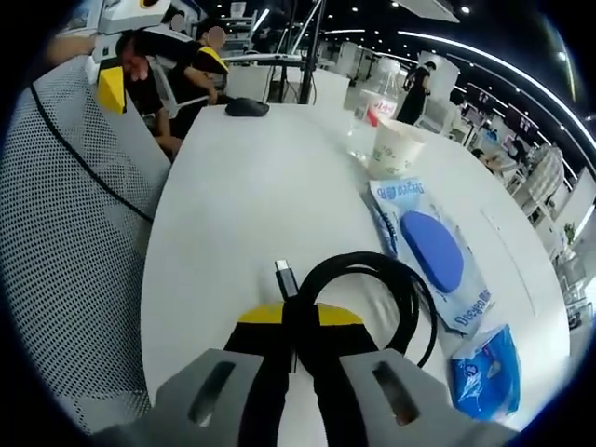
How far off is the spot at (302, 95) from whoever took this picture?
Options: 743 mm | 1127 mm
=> 743 mm
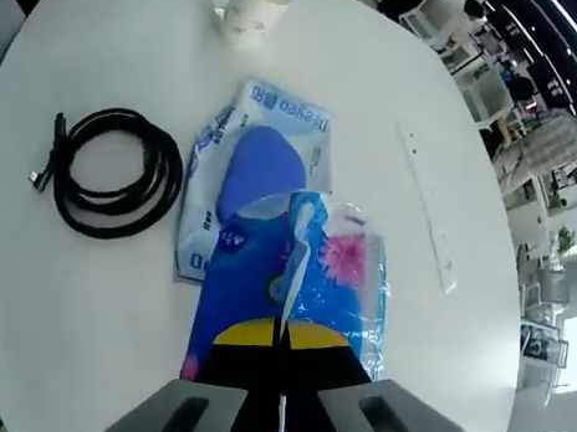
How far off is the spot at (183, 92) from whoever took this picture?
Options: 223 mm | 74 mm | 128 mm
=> 223 mm
